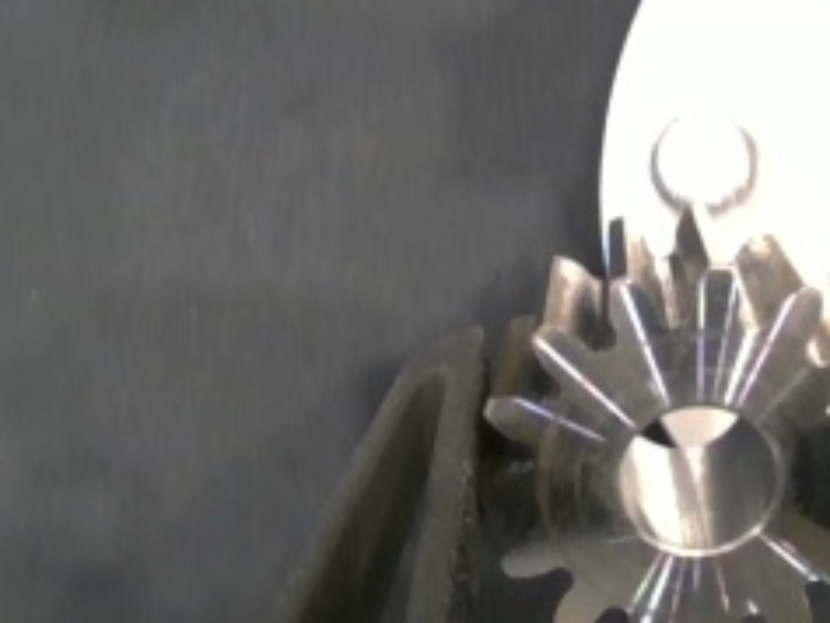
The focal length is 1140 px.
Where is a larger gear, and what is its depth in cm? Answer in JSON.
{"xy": [712, 365], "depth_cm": 10.6}
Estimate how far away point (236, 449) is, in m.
0.204
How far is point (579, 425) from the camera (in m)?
0.109
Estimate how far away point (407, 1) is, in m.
0.179
